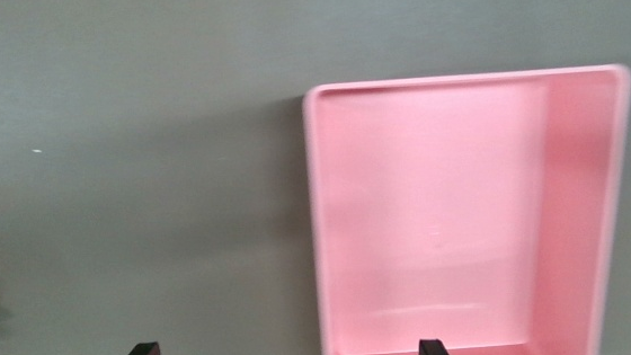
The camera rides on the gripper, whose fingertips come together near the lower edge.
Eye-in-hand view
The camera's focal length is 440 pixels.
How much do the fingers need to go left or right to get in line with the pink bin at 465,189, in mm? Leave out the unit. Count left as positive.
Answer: -163
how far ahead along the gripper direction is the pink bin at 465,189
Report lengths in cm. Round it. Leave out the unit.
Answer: 28
